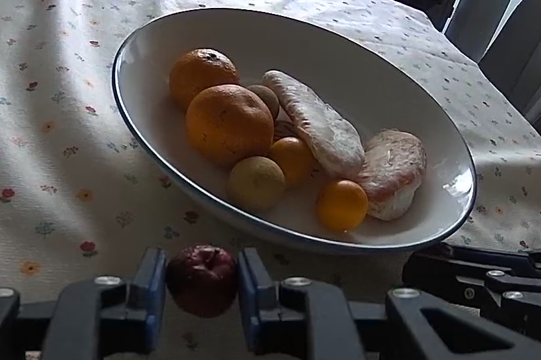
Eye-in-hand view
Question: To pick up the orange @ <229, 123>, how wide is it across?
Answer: Just about 0.042 meters.

